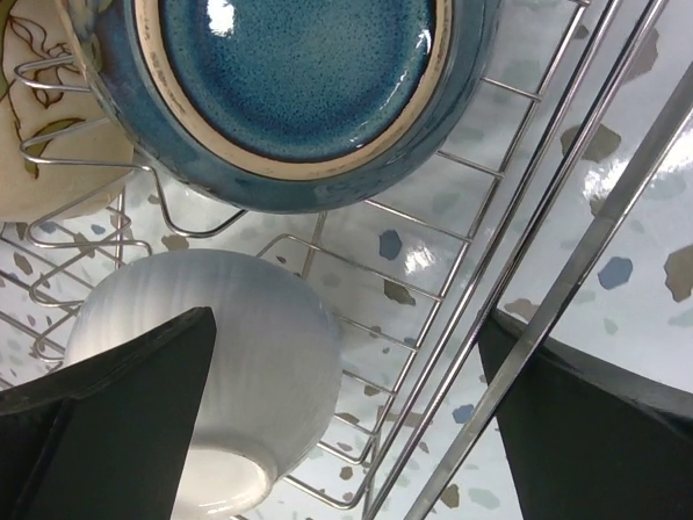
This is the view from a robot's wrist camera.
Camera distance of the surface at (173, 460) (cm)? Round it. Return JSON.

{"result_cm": 12}

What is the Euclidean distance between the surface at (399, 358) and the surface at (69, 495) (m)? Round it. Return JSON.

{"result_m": 0.19}

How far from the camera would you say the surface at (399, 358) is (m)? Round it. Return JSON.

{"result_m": 0.25}

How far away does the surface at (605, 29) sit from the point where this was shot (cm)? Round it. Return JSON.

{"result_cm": 16}

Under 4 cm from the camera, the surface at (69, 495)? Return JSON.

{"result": false}

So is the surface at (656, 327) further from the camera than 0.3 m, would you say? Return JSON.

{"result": false}

